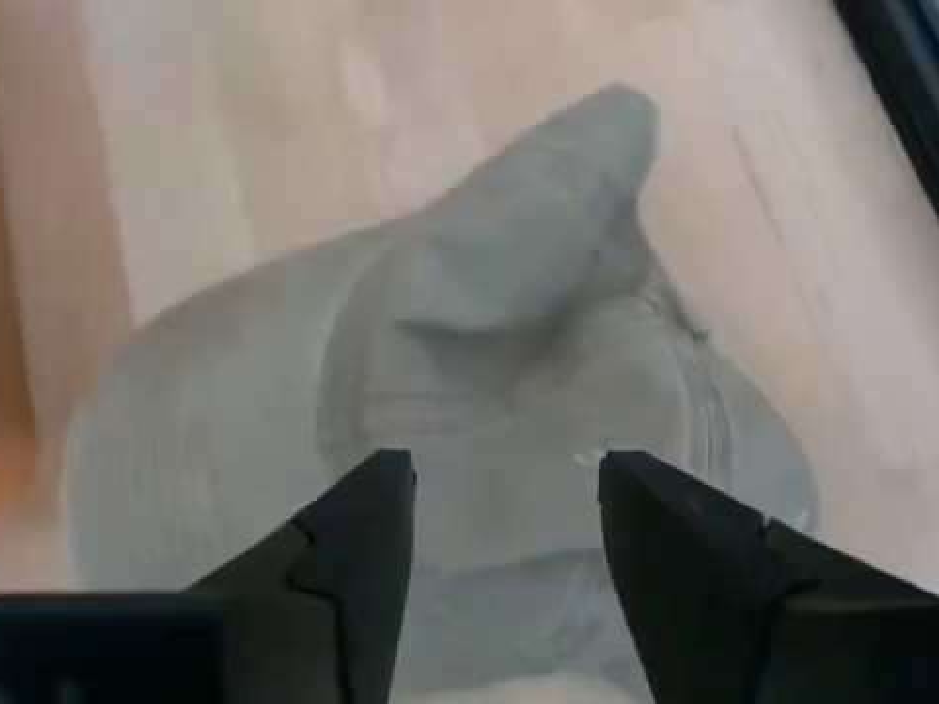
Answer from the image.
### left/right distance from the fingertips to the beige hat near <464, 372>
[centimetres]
Left 0.5 centimeters

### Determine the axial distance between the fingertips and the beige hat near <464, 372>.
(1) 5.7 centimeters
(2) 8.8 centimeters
2

